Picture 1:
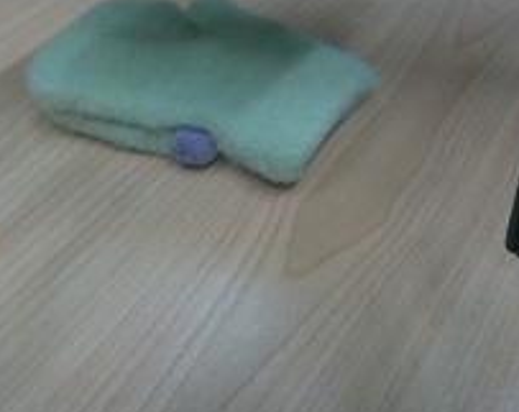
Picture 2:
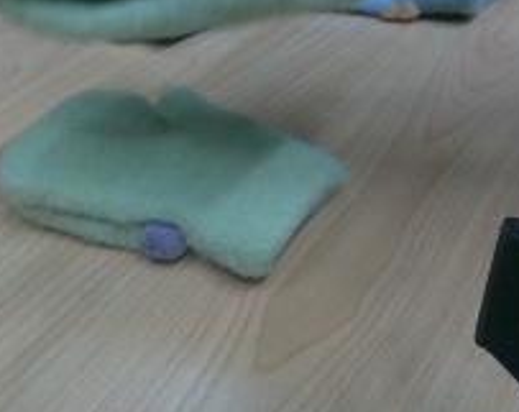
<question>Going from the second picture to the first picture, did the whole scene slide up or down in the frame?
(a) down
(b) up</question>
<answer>b</answer>
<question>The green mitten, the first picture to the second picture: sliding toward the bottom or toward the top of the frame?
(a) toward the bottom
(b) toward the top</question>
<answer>a</answer>
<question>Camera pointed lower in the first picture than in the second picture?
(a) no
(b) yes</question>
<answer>b</answer>
